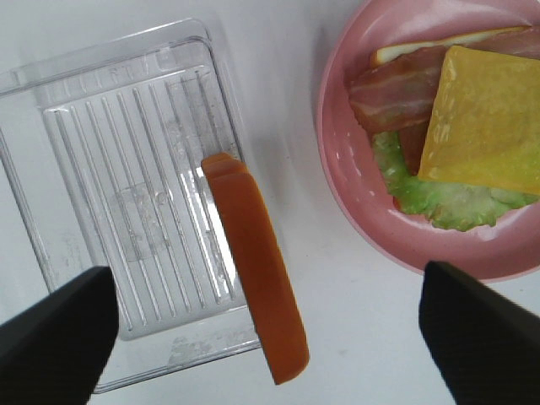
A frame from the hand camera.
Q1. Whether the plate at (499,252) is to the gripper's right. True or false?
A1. true

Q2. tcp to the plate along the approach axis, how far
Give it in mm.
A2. 149mm

